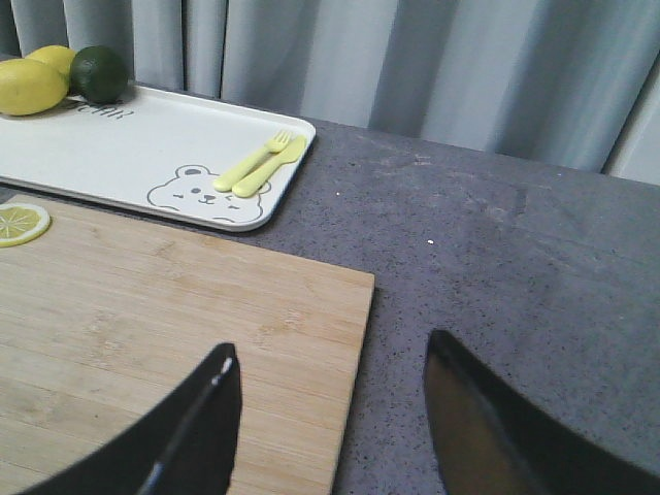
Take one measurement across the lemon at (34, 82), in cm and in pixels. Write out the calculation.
Real size ≈ 5.8 cm
Endpoints: (34, 60), (34, 112)
Size in pixels = 112 − 60 = 52 px
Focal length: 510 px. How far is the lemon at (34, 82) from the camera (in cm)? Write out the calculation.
Depth = focal length × real size ÷ size in pixels = 510 × 5.8 ÷ 52 = 56.9 cm
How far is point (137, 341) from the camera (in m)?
0.335
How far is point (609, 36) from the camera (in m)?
0.635
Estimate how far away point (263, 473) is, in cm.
27.2
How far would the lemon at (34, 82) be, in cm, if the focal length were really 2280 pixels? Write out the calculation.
Depth = focal length × real size ÷ size in pixels = 2280 × 5.8 ÷ 52 = 254.3 cm
